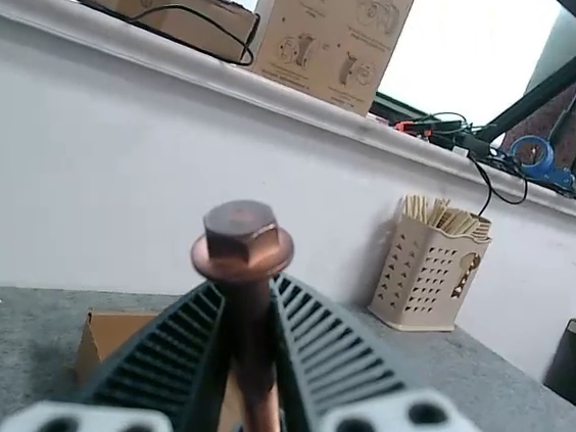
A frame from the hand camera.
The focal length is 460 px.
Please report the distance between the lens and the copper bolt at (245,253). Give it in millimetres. 101 mm.
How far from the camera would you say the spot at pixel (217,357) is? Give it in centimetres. 10.3 cm.
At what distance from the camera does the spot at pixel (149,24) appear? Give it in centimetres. 41.9 cm.
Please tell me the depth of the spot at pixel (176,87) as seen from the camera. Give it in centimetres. 45.5 cm.
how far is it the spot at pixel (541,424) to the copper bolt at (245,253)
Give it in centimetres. 58.7 cm.
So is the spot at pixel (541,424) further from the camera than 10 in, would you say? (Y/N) Y.
